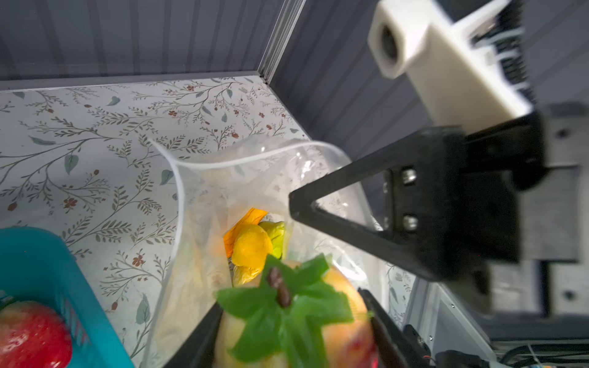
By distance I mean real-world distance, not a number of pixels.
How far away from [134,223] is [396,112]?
568mm

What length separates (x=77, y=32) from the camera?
0.338 meters

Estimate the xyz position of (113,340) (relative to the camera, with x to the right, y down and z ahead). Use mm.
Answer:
(-145, 117, 165)

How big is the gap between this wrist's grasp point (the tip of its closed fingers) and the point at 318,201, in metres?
0.052

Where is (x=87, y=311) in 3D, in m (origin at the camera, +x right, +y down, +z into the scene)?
(-0.167, 0.096, 0.166)

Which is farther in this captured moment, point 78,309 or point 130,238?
point 130,238

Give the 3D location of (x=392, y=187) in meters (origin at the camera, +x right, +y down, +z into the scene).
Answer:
(0.053, 0.002, 0.113)

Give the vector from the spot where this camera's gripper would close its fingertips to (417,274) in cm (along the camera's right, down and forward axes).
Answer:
(5.9, -1.1, 0.5)

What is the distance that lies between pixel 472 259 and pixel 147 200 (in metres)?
0.384

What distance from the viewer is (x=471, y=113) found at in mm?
102

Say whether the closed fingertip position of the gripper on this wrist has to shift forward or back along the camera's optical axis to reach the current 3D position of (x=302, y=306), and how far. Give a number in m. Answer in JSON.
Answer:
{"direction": "back", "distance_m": 0.027}

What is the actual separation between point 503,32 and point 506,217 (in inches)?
3.67

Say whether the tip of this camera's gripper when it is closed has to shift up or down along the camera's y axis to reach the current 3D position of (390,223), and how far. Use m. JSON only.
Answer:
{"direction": "up", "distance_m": 0.030}

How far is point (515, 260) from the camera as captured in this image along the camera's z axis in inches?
2.71

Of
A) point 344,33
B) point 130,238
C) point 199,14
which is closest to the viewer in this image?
point 130,238

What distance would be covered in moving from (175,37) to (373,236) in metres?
0.548

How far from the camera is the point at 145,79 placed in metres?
0.437

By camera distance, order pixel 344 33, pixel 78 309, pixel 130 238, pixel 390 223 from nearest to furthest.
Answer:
1. pixel 390 223
2. pixel 78 309
3. pixel 130 238
4. pixel 344 33

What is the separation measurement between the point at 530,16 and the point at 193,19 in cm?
61.4

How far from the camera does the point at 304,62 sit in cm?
61.4

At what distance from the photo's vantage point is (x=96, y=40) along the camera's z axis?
1.184 ft

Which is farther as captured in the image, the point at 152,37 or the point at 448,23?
the point at 152,37

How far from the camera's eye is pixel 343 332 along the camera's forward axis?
64 millimetres

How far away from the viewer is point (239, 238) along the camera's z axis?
259 mm

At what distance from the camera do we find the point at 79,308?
6.48 inches

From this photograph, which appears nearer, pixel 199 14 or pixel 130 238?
pixel 130 238
